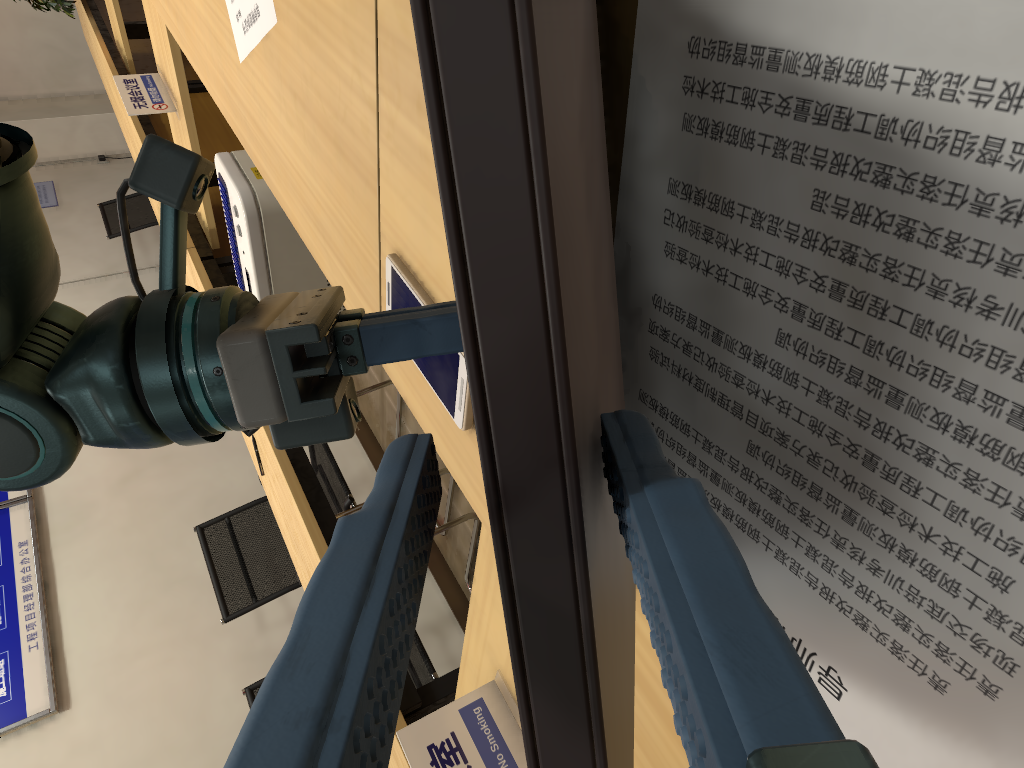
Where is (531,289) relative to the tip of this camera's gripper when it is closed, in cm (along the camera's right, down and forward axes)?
(0.1, -3.3, -5.8)

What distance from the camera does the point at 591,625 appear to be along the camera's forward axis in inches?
5.16

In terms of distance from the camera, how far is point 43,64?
5412 mm

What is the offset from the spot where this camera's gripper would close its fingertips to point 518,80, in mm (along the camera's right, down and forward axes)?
(-1, -62, -69)

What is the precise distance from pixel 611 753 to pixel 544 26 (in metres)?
0.149

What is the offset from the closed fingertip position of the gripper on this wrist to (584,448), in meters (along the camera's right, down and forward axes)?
(0.012, -0.005, -0.036)

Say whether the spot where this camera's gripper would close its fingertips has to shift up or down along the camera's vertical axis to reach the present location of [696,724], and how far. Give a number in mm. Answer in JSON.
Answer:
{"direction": "down", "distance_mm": 23}

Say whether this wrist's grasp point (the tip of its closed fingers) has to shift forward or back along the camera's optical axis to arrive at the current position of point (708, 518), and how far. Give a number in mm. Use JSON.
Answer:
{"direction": "back", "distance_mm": 54}

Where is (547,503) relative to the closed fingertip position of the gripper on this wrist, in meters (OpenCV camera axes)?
(0.005, 0.005, -0.044)

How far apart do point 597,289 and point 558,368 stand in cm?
7.8

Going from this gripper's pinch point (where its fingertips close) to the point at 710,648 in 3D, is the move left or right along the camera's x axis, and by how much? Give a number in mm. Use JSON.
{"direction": "right", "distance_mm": 23}

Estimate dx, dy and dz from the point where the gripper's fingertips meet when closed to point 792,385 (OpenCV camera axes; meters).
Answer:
(0.092, -0.017, 0.057)

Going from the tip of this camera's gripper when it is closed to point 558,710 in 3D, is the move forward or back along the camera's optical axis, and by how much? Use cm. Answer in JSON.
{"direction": "back", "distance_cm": 2.8}

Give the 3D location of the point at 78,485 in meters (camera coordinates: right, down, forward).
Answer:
(-2.129, 0.499, 3.301)

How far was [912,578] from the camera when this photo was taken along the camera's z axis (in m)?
0.205

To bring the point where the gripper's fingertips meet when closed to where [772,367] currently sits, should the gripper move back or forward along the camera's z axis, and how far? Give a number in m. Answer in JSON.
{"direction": "forward", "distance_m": 0.062}

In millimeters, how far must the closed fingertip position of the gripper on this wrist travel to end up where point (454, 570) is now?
3121

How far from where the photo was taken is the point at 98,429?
0.278 metres

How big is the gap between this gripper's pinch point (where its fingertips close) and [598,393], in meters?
0.025

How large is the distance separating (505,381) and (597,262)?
0.086 meters
